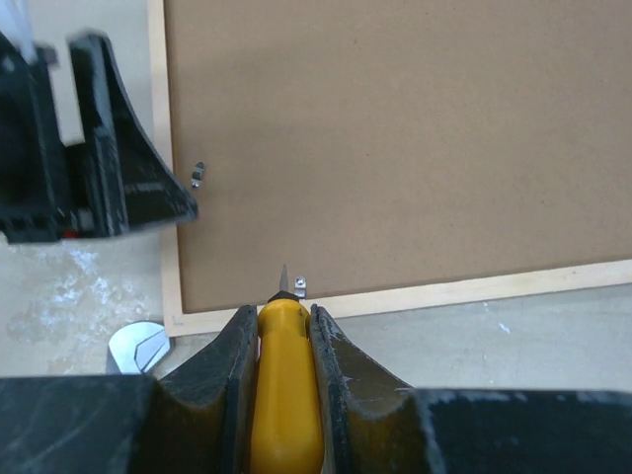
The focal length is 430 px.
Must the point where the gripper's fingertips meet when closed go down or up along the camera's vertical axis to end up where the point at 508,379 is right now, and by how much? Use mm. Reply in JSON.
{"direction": "down", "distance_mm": 68}

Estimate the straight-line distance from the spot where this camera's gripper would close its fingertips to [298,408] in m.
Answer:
0.055

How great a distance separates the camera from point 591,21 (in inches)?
12.79

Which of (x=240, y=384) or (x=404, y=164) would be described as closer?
(x=240, y=384)

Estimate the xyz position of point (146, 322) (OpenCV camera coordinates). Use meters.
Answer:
(-0.133, 0.067, 0.327)

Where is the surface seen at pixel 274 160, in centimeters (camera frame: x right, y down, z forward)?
(-3.3, -5.9, 33.1)

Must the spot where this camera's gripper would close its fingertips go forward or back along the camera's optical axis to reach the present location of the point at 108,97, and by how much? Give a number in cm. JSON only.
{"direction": "forward", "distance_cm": 6.0}

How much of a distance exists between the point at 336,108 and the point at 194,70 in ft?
0.416

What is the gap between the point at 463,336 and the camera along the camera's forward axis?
0.302m

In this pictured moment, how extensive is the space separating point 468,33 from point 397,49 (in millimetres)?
54

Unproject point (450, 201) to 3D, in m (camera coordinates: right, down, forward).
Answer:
(0.095, -0.025, 0.311)

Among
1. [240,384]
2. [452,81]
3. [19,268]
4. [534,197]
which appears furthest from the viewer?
[19,268]

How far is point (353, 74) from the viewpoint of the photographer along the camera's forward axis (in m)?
0.336

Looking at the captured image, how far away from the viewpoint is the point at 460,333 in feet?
0.992

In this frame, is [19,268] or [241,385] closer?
[241,385]

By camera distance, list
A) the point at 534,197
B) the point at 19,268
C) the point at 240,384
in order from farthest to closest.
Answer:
the point at 19,268 > the point at 534,197 > the point at 240,384

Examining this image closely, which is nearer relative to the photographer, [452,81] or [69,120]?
[452,81]

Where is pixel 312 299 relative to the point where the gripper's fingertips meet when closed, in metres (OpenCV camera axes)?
(0.008, 0.017, 0.164)

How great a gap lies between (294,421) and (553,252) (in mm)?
266

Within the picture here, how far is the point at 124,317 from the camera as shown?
13.03 inches

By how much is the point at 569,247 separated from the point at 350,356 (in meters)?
0.257

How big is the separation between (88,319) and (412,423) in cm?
35.7

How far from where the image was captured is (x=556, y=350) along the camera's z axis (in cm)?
29.4

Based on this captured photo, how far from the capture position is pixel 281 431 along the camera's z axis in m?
0.087

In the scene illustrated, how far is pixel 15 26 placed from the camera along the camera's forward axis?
194 millimetres

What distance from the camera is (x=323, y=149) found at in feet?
1.076

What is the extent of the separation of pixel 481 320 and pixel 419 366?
5.4cm
